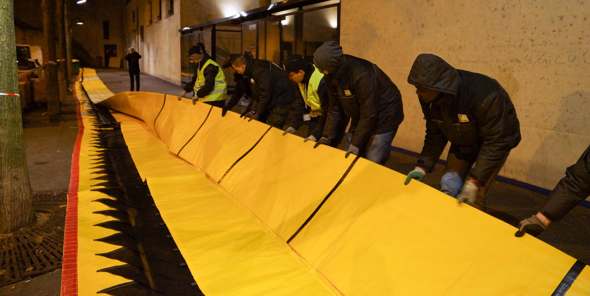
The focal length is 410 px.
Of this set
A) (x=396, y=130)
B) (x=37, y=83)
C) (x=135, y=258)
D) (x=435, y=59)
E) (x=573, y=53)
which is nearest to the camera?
(x=435, y=59)

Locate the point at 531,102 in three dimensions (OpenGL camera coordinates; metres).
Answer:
(2.85, 0.54, -4.98)

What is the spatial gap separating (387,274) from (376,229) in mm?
321

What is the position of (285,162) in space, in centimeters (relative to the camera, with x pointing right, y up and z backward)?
(-9, -13, -380)

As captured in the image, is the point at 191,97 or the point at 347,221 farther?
the point at 191,97

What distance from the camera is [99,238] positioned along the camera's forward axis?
10.3 ft

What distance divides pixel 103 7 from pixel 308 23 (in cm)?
3915

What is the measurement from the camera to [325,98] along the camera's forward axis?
13.6 feet

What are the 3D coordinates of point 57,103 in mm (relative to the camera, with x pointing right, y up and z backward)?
(-5634, 1065, -9789)

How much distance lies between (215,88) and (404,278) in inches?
198

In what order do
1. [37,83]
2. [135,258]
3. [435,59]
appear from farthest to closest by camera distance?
[37,83]
[135,258]
[435,59]

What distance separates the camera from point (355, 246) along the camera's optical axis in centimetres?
259

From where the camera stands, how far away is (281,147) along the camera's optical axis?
401cm

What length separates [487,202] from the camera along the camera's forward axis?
2762 millimetres

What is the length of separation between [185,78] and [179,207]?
15.0m

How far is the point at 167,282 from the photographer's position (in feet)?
8.63

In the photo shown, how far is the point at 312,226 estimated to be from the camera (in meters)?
3.04

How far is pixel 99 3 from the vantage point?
41062mm

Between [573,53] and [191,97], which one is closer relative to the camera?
[573,53]

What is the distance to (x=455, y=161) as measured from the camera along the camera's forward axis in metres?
2.86

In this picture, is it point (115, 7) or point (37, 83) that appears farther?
point (115, 7)

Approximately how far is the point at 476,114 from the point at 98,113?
9.09 m

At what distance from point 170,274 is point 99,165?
3.05m
